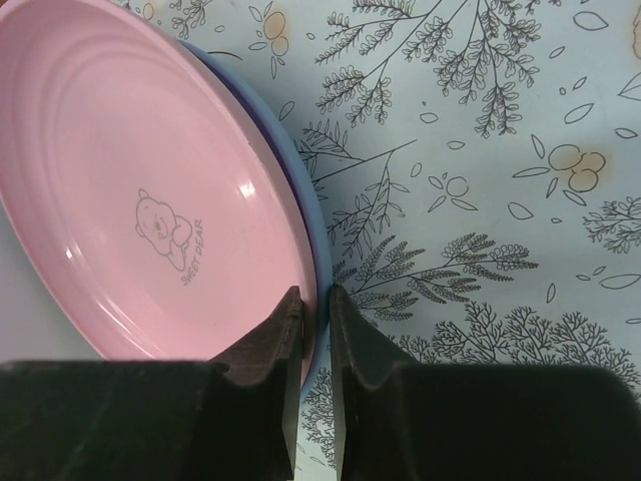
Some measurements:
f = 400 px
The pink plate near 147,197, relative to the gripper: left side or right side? Left
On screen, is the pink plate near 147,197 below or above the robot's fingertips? Above
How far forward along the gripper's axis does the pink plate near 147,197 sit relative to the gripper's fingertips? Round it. Around 6 cm
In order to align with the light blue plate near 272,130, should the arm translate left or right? Left
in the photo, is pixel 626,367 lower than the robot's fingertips Yes
